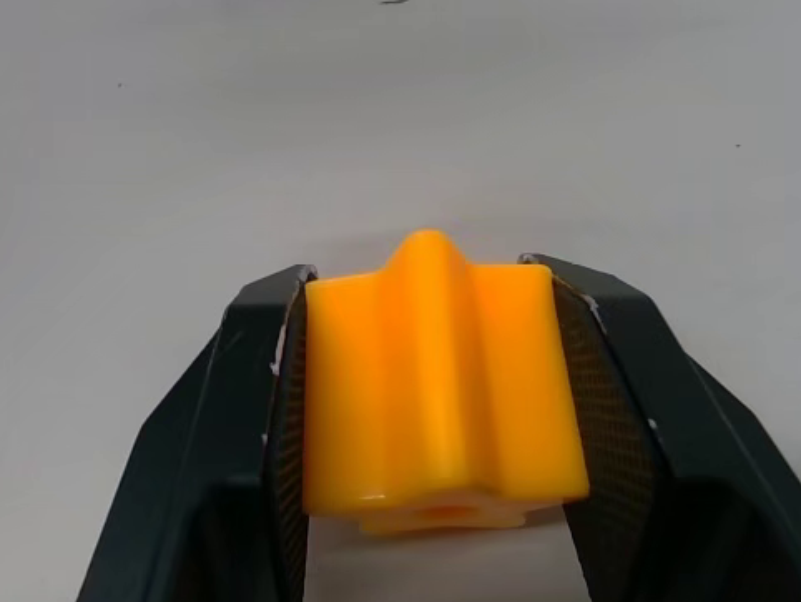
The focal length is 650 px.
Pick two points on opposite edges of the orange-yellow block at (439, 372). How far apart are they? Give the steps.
Physical size ≈ 3.6 cm
Endpoints: (433, 231), (447, 527)
Size in the image = √((447 - 433)² + (527 - 231)²) = 296 px
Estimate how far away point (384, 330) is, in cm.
7.9
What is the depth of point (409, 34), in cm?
13.3
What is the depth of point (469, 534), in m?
0.088
